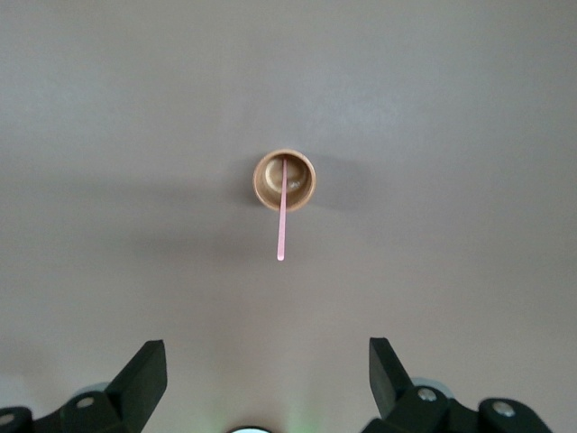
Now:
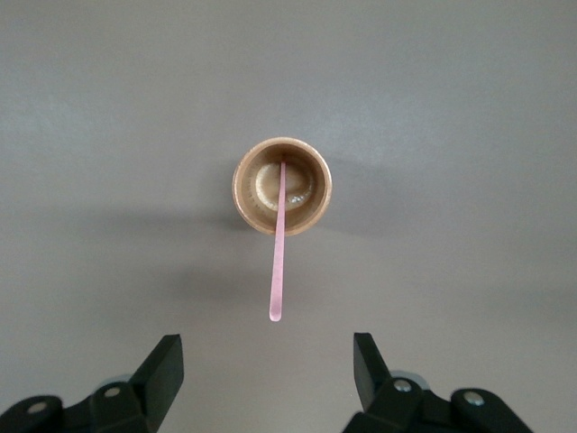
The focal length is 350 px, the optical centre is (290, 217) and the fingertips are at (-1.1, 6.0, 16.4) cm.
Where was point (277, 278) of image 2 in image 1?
[281, 237]
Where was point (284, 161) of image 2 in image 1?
[286, 158]
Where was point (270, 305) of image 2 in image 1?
[277, 251]
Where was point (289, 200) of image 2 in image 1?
[290, 185]
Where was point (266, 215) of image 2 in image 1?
[273, 196]
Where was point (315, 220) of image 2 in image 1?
[306, 200]
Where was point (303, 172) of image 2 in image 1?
[299, 166]
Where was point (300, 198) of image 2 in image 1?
[297, 183]
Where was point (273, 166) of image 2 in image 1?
[278, 161]
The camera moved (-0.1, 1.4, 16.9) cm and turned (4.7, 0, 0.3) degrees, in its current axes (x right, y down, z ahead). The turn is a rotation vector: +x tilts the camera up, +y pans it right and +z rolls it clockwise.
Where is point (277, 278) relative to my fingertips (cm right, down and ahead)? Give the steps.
Same point in image 1: (281, 237)
Lens distortion: small, but there's too little parallax to triangulate reliably
Estimated depth ≈ 22.8 cm
Right of the camera = (x − centre x) × depth ÷ focal length = (277 − 290) × 22.8 ÷ 350 = -0.8 cm
Down from the camera = (y − centre y) × depth ÷ focal length = (278 − 217) × 22.8 ÷ 350 = 4.0 cm
From the fingertips = (right, down, depth) − fingertips = (-0.8, 4.0, 22.8) − (-1.1, 6.0, 16.4) = (0.3, -2.0, 6.4) cm
Is that point where the fingertips would close? no
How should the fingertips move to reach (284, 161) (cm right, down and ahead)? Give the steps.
Same point in image 1: (286, 158)
Lens distortion: small
With the camera's turn undone = (286, 158) rotated by (-4.7, 0, -0.3) degrees = (286, 187)
Shift in y = 187 − 161 = 26 px
Pixels from centre = 187 − 217 = -30 px
Depth = (focal length × move down − pixels from centre × move ahead) ÷ shift = (350 × 1.4 − (-30) × 16.9) ÷ 26 = (490 − (-507)) ÷ 26 = 997 ÷ 26 = 38.3 cm
Right of the camera = (x − centre x) × depth ÷ focal length = (284 − 290) × 38.3 ÷ 350 = -0.7 cm
Down from the camera = (y − centre y) × depth ÷ focal length = (161 − 217) × 38.3 ÷ 350 = -6.1 cm
From the fingertips = (right, down, depth) − fingertips = (-0.7, -6.1, 38.3) − (-1.1, 6.0, 16.4) = (0.4, -12.1, 21.9) cm
Is that point where the fingertips would close? no
